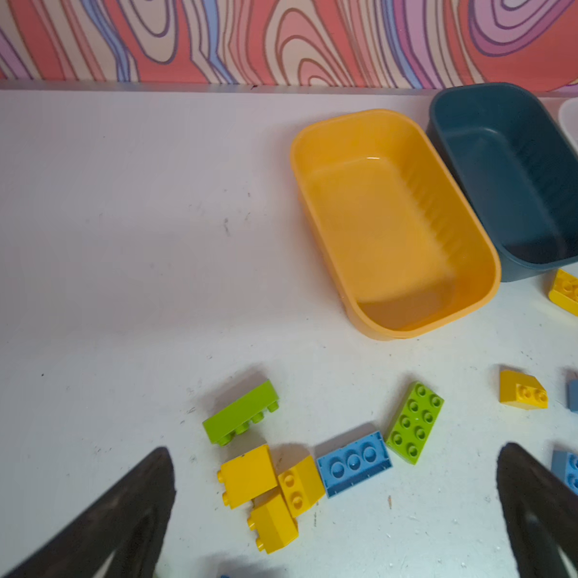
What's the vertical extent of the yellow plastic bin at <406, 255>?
63 mm
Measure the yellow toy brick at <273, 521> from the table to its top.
32 mm
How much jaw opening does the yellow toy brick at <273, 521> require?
32 mm
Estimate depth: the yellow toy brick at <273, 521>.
254 mm
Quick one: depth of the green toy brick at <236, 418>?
278 mm
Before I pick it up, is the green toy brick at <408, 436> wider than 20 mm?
Yes
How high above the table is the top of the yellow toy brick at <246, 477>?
31 mm
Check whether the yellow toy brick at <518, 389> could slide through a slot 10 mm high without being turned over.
No
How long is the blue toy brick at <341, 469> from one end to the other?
64 mm
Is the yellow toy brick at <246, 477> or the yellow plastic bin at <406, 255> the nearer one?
The yellow toy brick
